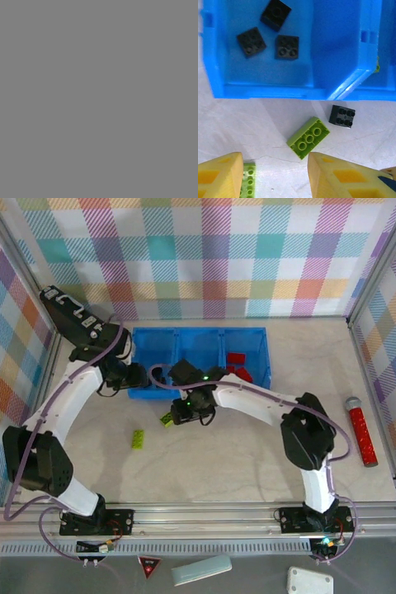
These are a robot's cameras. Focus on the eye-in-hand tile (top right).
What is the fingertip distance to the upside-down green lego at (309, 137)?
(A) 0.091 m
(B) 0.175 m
(B)
